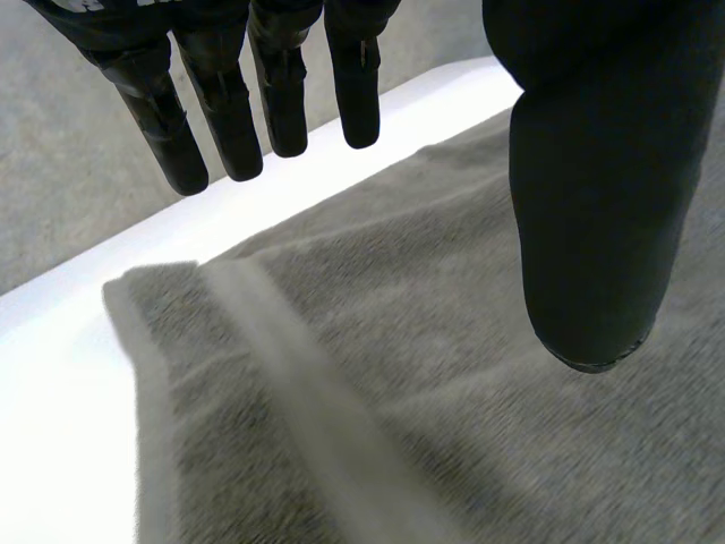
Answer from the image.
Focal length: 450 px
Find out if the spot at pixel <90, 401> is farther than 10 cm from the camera Yes.
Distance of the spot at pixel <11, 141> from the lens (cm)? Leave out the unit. 53.5
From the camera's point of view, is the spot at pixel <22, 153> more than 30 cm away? Yes.
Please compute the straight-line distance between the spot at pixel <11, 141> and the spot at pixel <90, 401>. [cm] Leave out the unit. 43.4
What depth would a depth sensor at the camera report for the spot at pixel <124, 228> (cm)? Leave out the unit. 63.4
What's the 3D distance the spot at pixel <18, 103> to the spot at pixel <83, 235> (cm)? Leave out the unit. 17.2
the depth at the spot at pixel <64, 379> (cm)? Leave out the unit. 31.6
